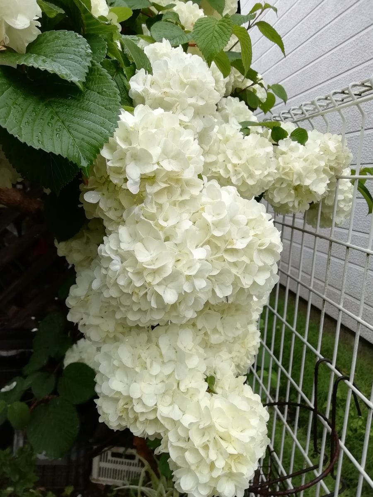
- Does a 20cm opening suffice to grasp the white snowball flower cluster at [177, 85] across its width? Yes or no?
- Yes.
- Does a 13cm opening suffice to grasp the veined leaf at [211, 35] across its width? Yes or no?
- Yes.
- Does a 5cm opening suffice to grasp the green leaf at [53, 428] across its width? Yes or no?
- No.
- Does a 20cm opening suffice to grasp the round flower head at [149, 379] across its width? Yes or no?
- Yes.
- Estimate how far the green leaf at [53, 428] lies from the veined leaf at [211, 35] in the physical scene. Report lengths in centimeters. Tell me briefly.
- Between the veined leaf at [211, 35] and the green leaf at [53, 428], the distance is 63.0cm.
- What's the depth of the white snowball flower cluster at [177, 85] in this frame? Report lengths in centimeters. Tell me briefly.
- Looking through the camera, the white snowball flower cluster at [177, 85] is about 51.3cm away.
